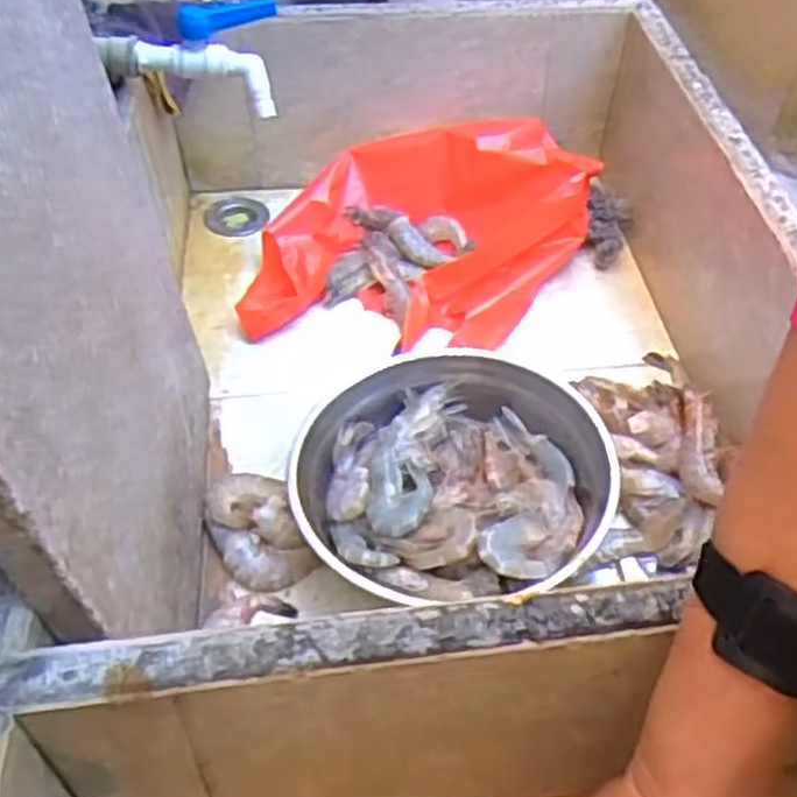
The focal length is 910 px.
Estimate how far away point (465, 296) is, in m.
0.796
